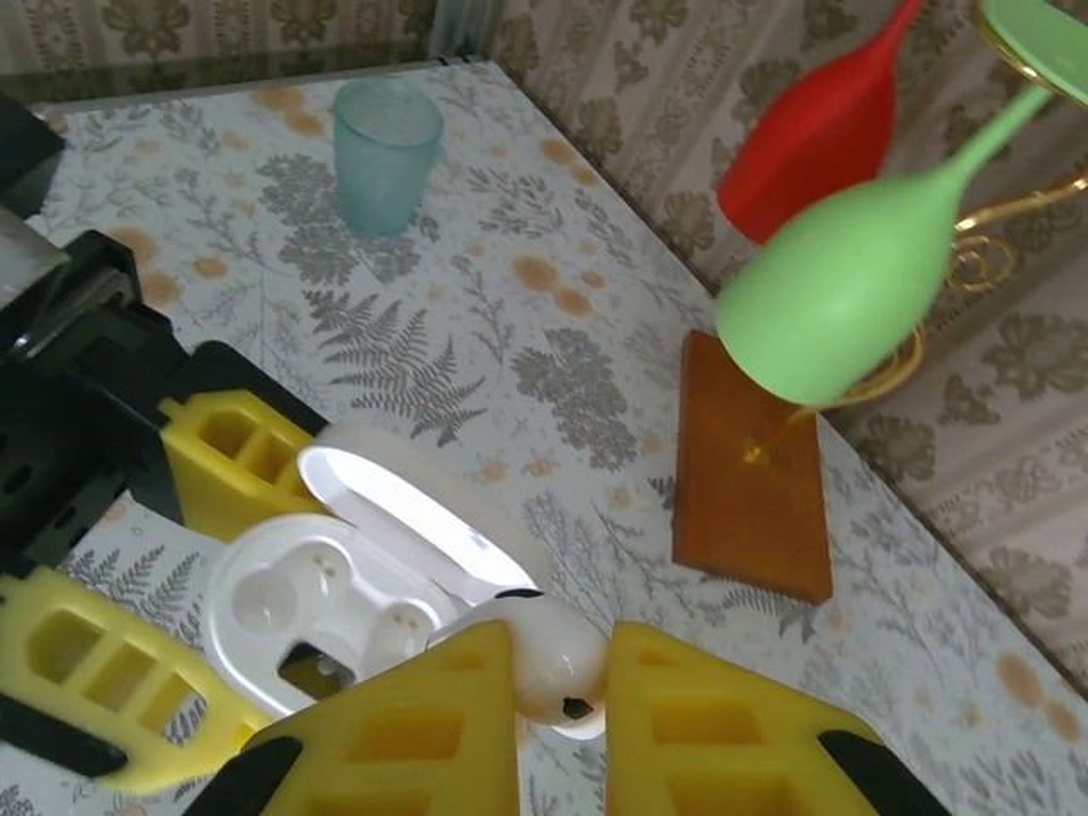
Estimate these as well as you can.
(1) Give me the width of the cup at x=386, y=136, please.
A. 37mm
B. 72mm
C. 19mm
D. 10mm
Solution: B
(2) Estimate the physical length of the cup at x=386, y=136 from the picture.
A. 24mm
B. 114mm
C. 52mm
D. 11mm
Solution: B
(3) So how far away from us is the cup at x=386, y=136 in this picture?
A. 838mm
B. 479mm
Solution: B
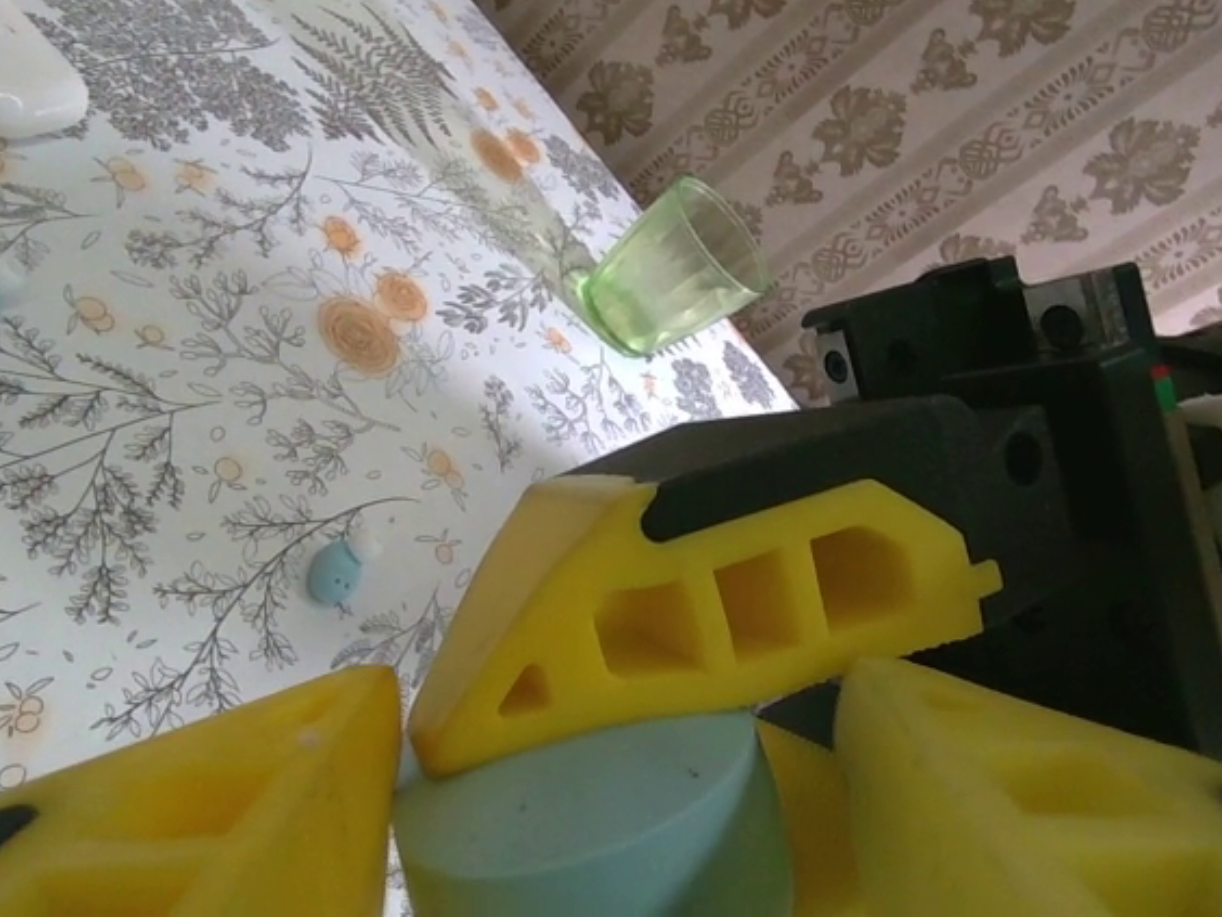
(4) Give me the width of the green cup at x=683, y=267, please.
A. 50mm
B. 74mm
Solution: B
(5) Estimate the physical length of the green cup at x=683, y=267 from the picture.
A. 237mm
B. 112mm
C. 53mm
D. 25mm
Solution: B
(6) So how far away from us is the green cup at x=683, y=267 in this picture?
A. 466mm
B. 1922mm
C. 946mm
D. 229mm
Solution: A
